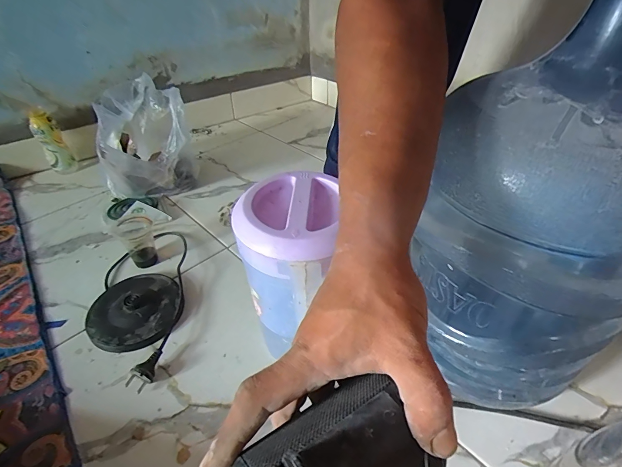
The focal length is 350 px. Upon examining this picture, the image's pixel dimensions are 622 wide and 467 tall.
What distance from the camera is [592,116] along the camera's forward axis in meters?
0.26

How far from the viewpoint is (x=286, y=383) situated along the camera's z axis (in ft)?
0.63

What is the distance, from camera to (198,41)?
39.63 inches

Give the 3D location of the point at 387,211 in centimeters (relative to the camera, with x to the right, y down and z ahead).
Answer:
(4.8, -1.3, 21.7)

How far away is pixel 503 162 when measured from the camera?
0.907ft

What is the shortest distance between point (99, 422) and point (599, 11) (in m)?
0.70

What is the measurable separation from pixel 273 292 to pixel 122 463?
0.931 feet

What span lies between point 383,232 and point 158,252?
603 millimetres

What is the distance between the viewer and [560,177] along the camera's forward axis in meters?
0.26

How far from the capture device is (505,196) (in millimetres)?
279

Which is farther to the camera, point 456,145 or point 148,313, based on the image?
point 148,313

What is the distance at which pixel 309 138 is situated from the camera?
1095mm

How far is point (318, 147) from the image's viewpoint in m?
1.05

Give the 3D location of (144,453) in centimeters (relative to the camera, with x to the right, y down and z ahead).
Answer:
(-20.7, 27.4, 43.4)

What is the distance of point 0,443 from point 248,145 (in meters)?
0.85

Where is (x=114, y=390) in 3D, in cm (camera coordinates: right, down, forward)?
(-28.0, 22.3, 49.7)

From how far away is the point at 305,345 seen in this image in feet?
0.66

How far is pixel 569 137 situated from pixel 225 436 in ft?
1.01

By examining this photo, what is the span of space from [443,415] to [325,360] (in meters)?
0.06

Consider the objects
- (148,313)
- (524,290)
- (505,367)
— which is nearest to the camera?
(524,290)

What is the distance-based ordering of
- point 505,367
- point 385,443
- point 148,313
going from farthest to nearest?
point 148,313 → point 505,367 → point 385,443

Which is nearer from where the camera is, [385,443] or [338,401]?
[385,443]

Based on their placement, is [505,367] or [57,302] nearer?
[505,367]
